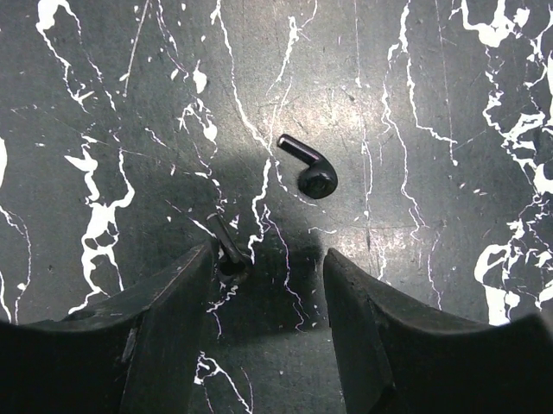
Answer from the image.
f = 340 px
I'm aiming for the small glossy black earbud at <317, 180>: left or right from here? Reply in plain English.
The lateral correction needed for the small glossy black earbud at <317, 180> is to the right.

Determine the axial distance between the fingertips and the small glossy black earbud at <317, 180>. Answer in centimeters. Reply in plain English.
The forward distance from the fingertips along the gripper's pointing direction to the small glossy black earbud at <317, 180> is 2.0 centimetres.

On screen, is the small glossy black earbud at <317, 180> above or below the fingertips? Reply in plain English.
In the frame, the small glossy black earbud at <317, 180> is above the fingertips.

